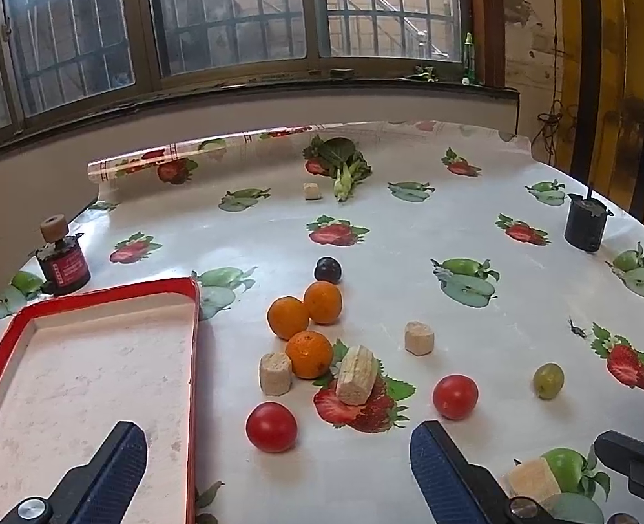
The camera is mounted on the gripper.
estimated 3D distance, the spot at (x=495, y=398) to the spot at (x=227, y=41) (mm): 1565
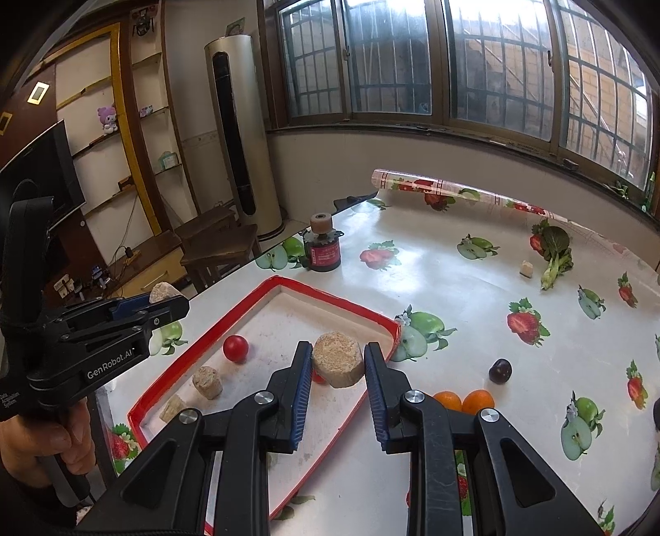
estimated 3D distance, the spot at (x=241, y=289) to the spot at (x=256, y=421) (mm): 344
